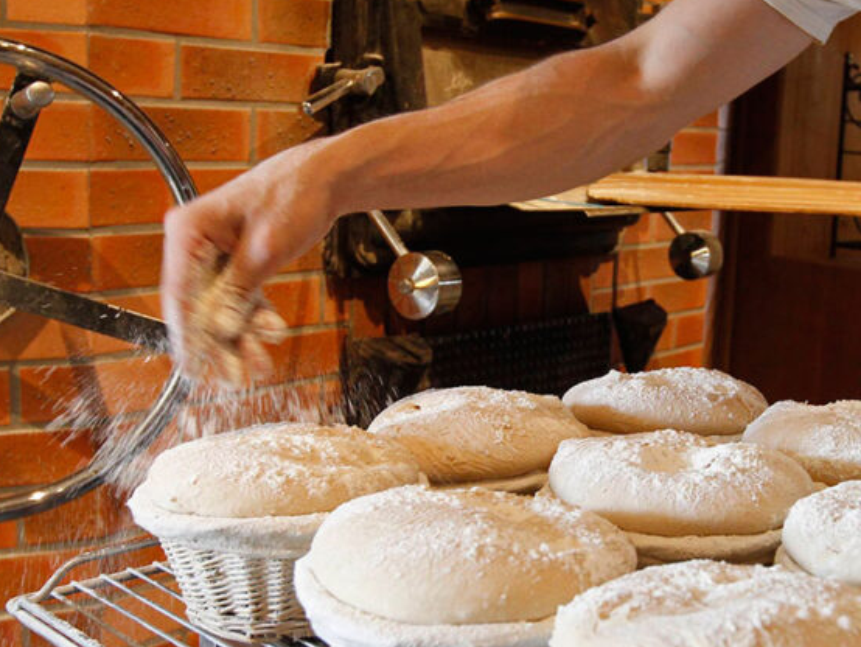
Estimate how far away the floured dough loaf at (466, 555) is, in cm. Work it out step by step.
Opposite edges: (303, 557), (636, 555)
True size ≈ 21.8 cm
Apparent size = √((636 − 303)² + (557 − 555)²) = 333 px
Focal length ≈ 1180 px
Distance = focal length × true size / apparent size = 1180 × 21.8 / 333 = 77.2 cm
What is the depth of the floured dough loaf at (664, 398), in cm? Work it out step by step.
Opposite edges: (563, 396), (768, 404)
True size ≈ 20.9 cm
Apparent size = √((768 − 563)² + (404 − 396)²) = 205 px
Distance = focal length × true size / apparent size = 1180 × 20.9 / 205 = 120.3 cm
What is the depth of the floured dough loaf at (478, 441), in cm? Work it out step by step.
Opposite edges: (369, 431), (590, 431)
True size ≈ 20.4 cm
Apparent size = 590 − 369 = 221 px
Distance = focal length × true size / apparent size = 1180 × 20.4 / 221 = 108.9 cm
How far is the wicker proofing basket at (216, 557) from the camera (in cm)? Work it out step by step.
Opposite edges: (128, 502), (319, 526)
True size ≈ 14.9 cm
Apparent size = √((319 − 128)² + (526 − 502)²) = 193 px
Distance = focal length × true size / apparent size = 1180 × 14.9 / 193 = 91.1 cm
